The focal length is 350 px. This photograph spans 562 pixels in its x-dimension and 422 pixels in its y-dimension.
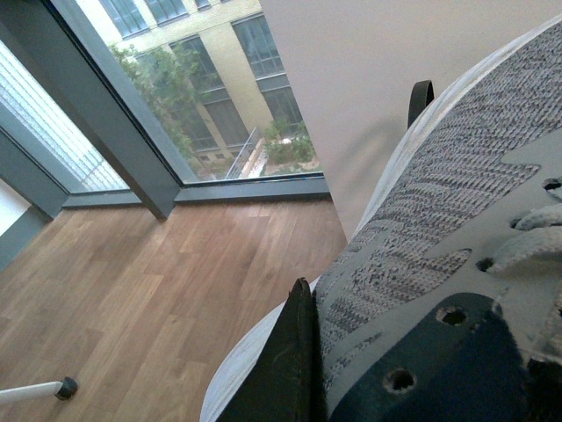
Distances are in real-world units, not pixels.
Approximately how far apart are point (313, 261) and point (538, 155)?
98.2cm

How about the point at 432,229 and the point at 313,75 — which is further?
the point at 313,75

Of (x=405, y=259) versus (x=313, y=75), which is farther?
(x=313, y=75)

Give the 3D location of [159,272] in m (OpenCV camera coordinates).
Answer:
(-0.443, 0.208, 1.277)

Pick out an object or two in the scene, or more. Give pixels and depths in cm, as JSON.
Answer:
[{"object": "grey knit shoe", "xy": [439, 202], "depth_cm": 9.0}]

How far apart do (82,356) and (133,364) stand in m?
0.228

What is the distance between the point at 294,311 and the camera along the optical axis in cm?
8.4

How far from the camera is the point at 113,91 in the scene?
1243mm

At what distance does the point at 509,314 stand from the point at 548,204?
0.029m

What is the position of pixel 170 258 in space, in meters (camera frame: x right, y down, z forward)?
(-0.414, 0.158, 1.319)

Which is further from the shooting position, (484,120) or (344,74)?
(344,74)

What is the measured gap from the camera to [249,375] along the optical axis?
0.224ft

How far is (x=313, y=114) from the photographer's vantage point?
61.1 cm

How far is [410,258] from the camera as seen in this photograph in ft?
0.271

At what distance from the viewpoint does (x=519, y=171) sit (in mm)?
84

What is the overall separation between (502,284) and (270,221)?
1205 mm

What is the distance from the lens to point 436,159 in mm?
104

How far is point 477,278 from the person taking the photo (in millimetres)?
70
